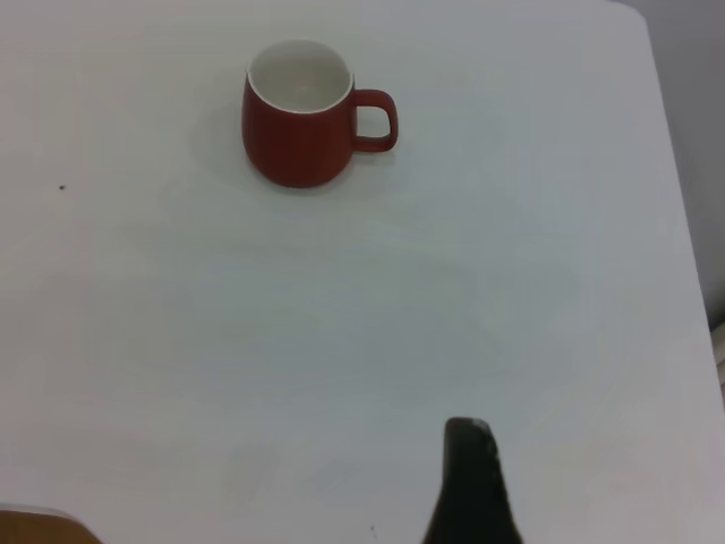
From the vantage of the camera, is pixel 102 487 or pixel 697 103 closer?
pixel 102 487

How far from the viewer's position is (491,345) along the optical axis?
51.8 centimetres

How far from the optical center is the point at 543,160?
23.97 inches

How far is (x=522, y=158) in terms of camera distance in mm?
608

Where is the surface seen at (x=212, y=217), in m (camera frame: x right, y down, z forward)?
(-0.115, -0.049, 0.552)

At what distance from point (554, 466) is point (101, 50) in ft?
1.702

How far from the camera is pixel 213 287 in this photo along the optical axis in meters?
0.521

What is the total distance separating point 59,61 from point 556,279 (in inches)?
18.48

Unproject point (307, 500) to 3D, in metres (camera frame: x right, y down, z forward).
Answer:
(-0.032, 0.146, 0.452)

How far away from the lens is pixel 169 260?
0.530 m

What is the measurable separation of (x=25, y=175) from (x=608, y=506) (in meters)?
0.502

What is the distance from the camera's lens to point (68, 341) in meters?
0.492

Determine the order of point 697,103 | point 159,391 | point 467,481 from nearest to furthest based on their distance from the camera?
point 467,481
point 159,391
point 697,103

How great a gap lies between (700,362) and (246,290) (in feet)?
1.140

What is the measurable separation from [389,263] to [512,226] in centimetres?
11.1

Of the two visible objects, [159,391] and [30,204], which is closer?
[159,391]

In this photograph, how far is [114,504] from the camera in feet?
1.450

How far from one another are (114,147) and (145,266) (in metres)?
0.120

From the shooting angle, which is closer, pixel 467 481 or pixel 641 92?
pixel 467 481

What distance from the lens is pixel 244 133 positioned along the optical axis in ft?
1.842

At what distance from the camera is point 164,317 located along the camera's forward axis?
0.506m

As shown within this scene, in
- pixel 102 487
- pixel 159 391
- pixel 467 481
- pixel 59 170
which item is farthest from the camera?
pixel 59 170

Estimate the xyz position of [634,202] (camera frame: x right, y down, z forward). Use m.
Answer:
(0.238, -0.065, 0.595)
